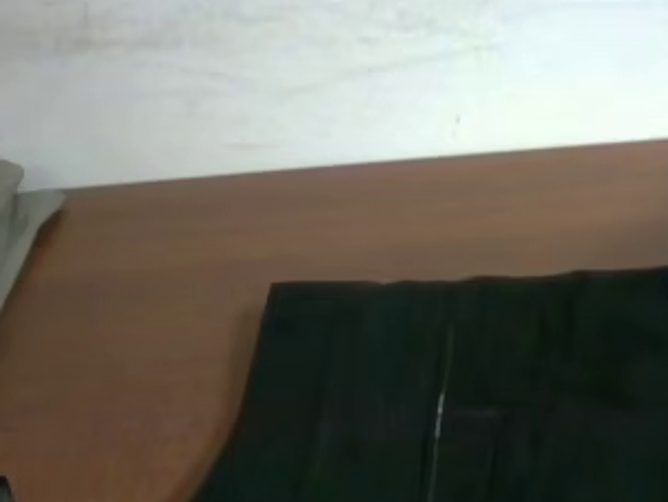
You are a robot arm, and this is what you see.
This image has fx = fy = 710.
> Depth estimate for pixel (290, 270), please.
It's about 48.9 cm away.
> Pixel (660, 55) is it farther from camera than pixel (563, 430)?
yes
> Let me know how far beyond pixel (467, 450) pixel (62, 172) sits along the viewing direction.
Pixel (62, 172) is 30.2 cm farther back.
> Compute the depth of pixel (594, 36) in camera coordinates.
Estimated at 59.2 cm.
> Can you tell how far pixel (522, 42) is from the camera?
Maybe 59.3 cm.
> If you stretched a string from pixel (290, 270) straight to pixel (660, 55), how long would it be?
roughly 37.9 cm
> Pixel (594, 36) and pixel (563, 430): distance?
About 38.8 cm, straight-line.
